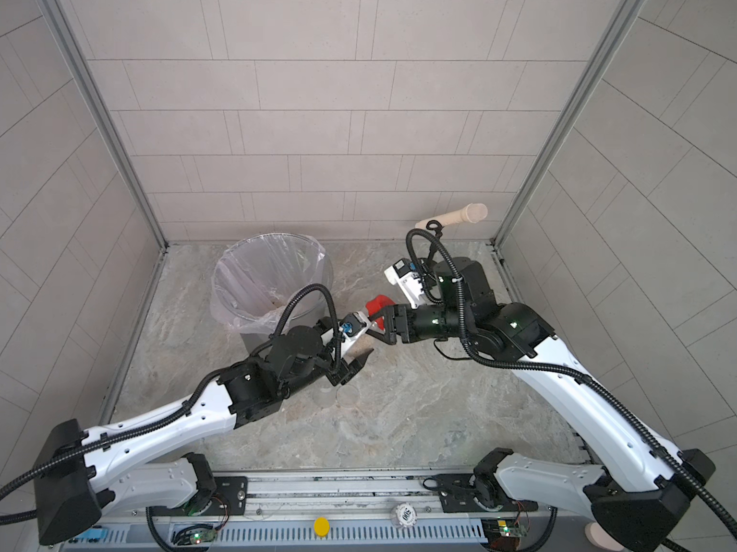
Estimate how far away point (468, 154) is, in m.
1.018
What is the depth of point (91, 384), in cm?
85.6
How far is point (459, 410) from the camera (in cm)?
86.6
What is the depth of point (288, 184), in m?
1.090
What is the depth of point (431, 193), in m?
1.121
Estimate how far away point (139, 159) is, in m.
1.013
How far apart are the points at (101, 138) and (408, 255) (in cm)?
85.3
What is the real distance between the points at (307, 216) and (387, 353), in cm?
51.5
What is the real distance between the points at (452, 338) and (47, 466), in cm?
55.1
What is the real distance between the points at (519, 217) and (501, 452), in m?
0.763
